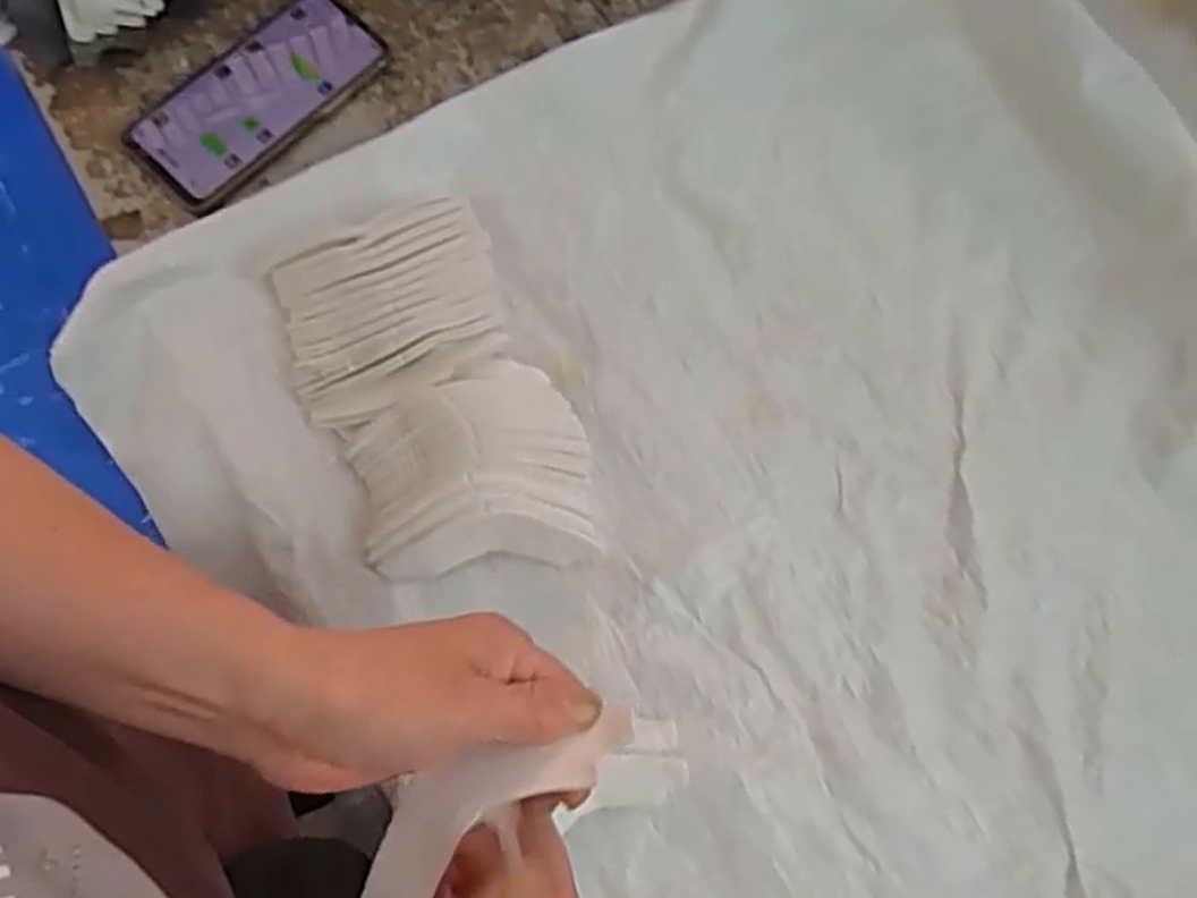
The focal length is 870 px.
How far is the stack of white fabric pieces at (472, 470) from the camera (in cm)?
47.8
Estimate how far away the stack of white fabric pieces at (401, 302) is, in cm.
49.0
